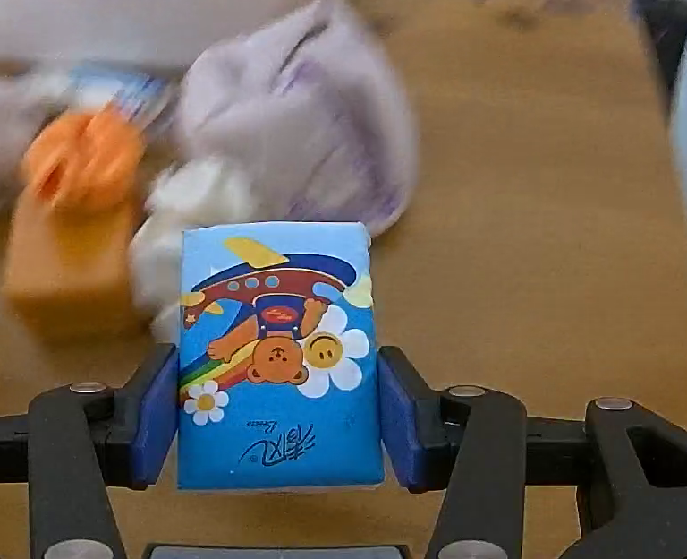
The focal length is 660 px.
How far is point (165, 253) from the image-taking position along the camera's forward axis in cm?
22.1

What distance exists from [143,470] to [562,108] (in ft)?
0.97

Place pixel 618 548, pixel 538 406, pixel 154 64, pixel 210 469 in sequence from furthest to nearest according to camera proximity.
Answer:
pixel 154 64 > pixel 538 406 > pixel 210 469 > pixel 618 548

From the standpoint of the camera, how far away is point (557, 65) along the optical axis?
0.34 m

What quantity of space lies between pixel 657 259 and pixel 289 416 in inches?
8.68

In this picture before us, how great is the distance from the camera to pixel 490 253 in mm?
276

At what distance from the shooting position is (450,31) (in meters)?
0.35

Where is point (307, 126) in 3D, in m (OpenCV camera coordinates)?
(-0.013, -0.057, 0.243)

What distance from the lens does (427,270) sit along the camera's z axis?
27.1 cm

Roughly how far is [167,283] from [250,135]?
62mm

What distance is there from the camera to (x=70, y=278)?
0.22 m

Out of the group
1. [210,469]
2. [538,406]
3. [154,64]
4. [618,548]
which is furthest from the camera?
[154,64]

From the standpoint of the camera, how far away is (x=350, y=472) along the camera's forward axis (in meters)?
0.12

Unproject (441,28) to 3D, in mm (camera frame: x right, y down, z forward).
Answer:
(58, -141, 355)

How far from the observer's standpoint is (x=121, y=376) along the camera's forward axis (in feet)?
0.79

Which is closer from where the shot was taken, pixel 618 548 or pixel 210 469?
pixel 618 548

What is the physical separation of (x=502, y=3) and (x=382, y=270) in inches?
8.15

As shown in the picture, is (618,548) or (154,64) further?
(154,64)

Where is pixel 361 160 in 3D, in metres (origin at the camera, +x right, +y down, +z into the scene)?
(0.008, -0.047, 0.261)

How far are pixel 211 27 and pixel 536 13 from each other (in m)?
0.20

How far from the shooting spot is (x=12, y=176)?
0.26 meters

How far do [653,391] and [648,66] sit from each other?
0.664ft

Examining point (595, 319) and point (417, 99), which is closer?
point (595, 319)
